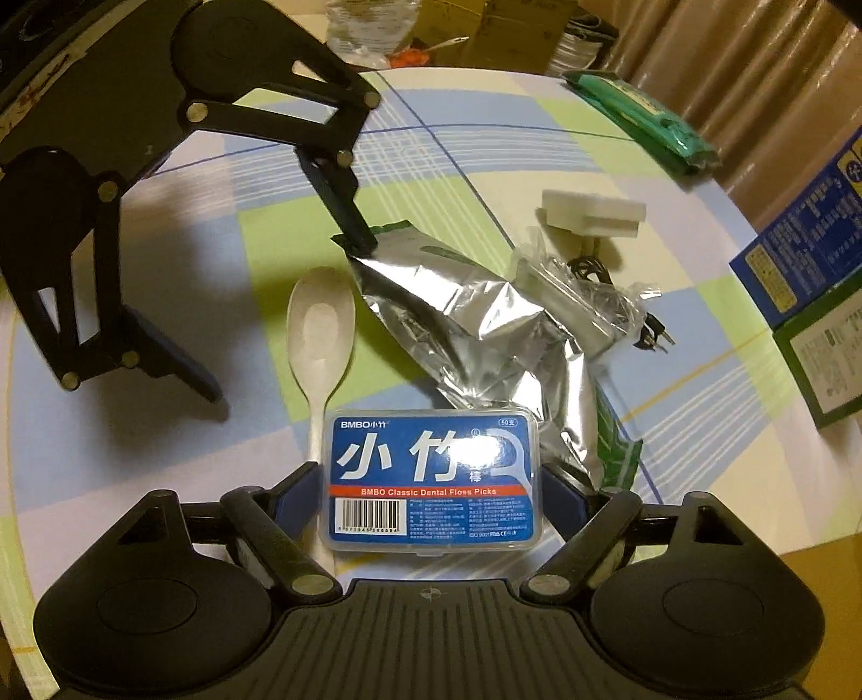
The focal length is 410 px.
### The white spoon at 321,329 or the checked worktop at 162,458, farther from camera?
white spoon

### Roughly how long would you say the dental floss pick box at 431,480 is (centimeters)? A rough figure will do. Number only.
7

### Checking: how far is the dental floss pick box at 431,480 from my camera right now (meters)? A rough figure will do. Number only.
0.12

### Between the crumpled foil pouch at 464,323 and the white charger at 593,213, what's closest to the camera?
crumpled foil pouch

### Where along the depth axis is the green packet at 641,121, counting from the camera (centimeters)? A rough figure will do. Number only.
37

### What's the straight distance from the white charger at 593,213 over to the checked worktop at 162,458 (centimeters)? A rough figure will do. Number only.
27

